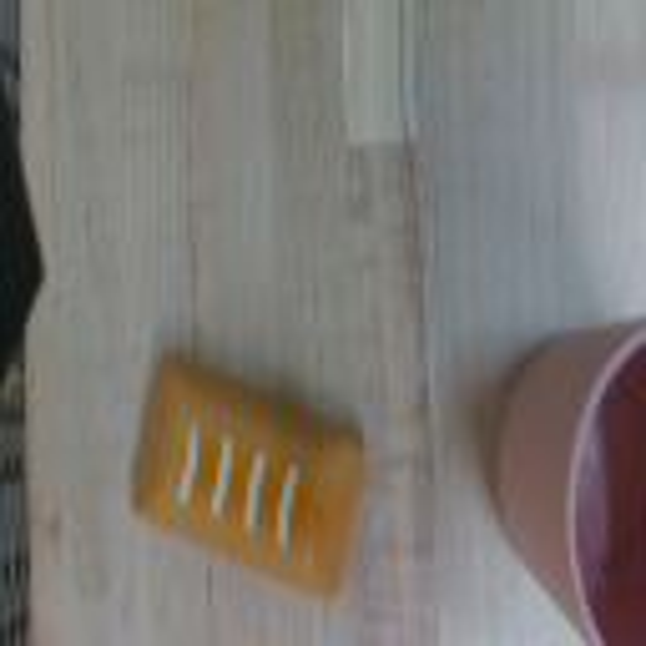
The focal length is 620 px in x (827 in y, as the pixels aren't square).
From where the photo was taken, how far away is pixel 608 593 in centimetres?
25.7

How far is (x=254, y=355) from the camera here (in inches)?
11.06

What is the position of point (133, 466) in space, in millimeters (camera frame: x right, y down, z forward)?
(-86, 50, 285)

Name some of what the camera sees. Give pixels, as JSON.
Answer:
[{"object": "bread", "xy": [249, 476]}]

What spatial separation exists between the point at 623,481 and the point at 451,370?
78mm

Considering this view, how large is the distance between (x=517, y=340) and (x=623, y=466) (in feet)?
0.191

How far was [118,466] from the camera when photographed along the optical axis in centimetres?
28.5

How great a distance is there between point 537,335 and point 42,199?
22.7 centimetres

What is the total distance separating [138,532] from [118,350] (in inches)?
2.46

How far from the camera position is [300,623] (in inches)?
10.89

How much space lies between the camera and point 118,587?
11.21 inches

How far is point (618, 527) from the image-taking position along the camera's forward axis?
0.265 meters

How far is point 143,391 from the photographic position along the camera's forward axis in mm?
285

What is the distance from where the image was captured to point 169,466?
0.866ft

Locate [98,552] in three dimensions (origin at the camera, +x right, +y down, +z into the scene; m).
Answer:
(-0.103, 0.079, 0.286)
